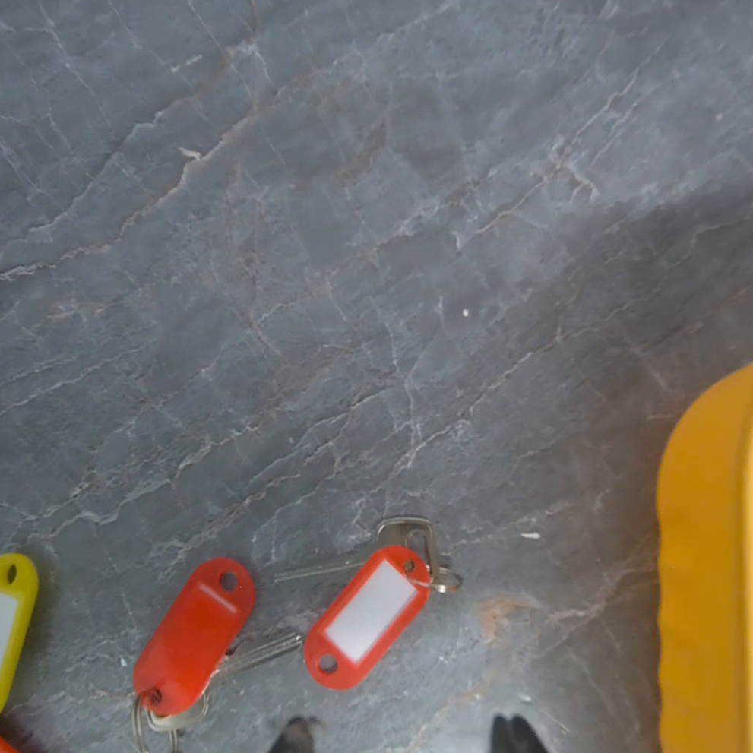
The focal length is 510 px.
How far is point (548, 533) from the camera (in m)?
0.165
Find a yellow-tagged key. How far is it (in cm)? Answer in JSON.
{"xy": [4, 599], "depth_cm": 16.0}
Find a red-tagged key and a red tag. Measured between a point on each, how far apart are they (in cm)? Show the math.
Red-tagged key: at (384, 599), depth ~ 16.0 cm
Red tag: at (212, 608), depth ~ 16.2 cm
Offset in the image plane ~ 5.5 cm
Depth offset = 16.2 - 16.0 = 0.2 cm
Distance = sqrt(offset in the image plane**2 + depth offset**2) = sqrt(5.5**2 + 0.2**2) = 5.5 cm
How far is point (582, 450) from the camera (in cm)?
16.7
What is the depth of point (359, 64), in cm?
17.7
